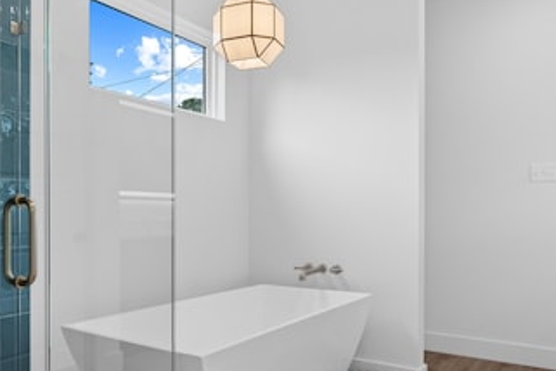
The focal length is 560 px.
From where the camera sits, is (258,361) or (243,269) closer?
(258,361)

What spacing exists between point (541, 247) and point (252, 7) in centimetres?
255

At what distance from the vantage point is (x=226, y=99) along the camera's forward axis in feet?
12.6

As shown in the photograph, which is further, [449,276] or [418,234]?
[449,276]

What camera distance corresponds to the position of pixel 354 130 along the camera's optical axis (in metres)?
3.67

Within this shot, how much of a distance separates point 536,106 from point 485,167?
0.50 metres

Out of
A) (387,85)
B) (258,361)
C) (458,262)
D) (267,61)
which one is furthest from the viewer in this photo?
(458,262)

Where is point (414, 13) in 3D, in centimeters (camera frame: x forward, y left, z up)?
(351, -79, 102)

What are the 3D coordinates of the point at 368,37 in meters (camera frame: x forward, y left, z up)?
(3.65, -0.55, 0.92)

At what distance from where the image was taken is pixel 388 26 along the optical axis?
11.8ft

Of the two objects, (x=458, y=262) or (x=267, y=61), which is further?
(x=458, y=262)

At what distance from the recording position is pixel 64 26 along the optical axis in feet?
6.25

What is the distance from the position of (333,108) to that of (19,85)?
2092 mm

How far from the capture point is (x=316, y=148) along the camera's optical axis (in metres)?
3.81

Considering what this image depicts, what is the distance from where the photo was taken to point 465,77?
427 centimetres

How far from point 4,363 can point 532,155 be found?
3.51m

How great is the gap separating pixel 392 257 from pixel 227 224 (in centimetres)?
111

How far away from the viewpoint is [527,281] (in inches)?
157

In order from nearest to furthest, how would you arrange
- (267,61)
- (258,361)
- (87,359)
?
(87,359), (258,361), (267,61)

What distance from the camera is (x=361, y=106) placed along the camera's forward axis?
365cm

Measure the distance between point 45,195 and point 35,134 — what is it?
0.31 metres

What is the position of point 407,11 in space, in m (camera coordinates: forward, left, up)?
(3.53, -0.76, 1.04)

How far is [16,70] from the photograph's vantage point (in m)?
2.21
